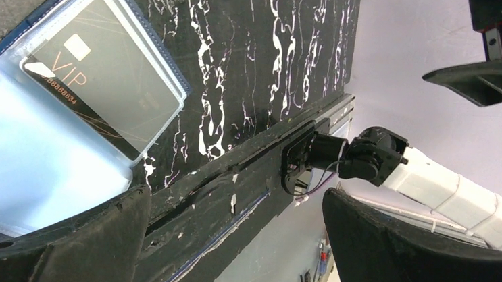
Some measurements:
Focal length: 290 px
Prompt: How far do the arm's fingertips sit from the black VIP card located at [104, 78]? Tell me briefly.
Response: Close to 3.9 inches.

